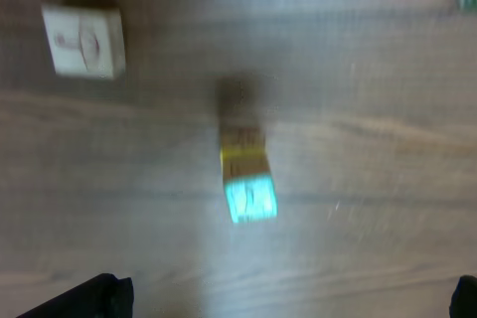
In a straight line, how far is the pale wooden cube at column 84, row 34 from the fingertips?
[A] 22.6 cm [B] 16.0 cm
B
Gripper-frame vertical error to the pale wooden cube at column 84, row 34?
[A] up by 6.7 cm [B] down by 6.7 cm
A
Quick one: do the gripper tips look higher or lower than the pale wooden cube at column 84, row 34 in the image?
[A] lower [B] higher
A
